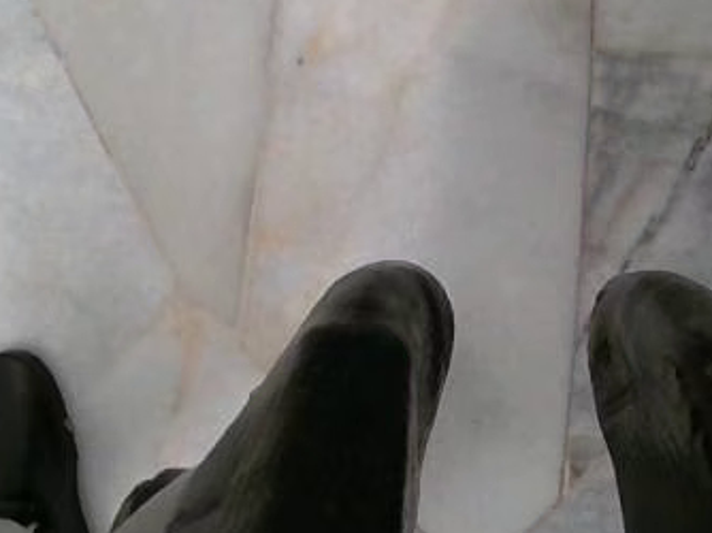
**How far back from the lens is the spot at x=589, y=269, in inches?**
24.2

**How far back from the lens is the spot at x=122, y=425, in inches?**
26.0

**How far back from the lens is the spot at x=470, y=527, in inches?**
24.8

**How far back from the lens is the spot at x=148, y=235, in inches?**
26.1

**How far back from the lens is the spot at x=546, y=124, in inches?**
24.4

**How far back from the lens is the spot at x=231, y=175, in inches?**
25.7

